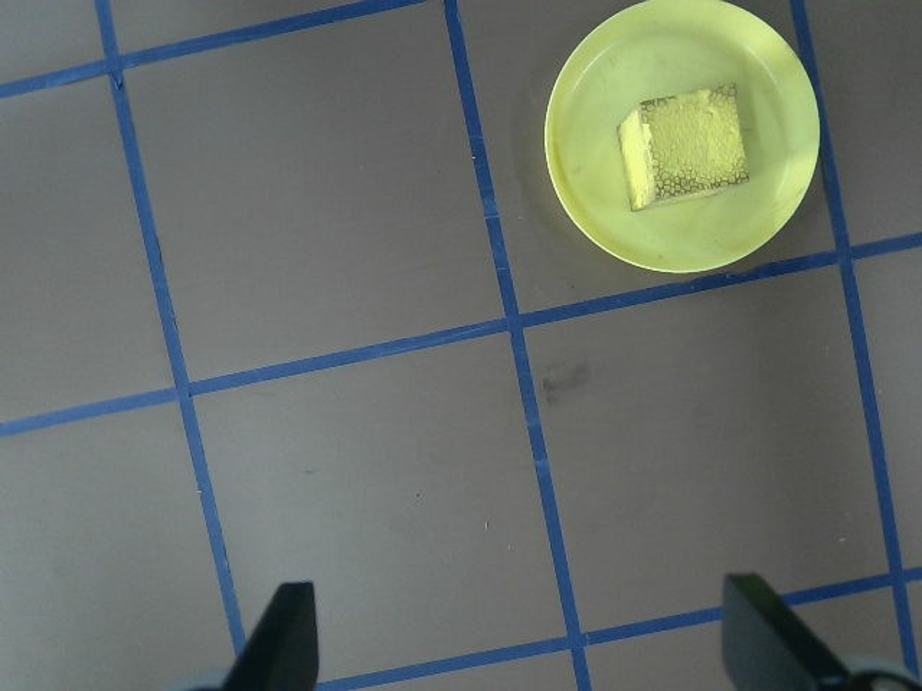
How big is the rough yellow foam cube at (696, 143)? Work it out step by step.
Real size ~ 7.4 cm
Edges: (624, 158), (741, 134)
Size in pixels = sqrt((741 - 624)**2 + (158 - 134)**2) = 119 px
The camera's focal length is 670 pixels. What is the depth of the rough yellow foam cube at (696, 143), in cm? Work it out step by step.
Distance from the camera = focal length * real size / size in pixels = 670 * 7.4 / 119 = 41.7 cm
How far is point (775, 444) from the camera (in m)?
0.48
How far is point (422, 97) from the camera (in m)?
0.47
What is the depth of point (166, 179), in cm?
47.2
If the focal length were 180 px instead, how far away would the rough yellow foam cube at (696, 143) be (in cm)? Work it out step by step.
Distance from the camera = focal length * real size / size in pixels = 180 * 7.4 / 119 = 11.2 cm
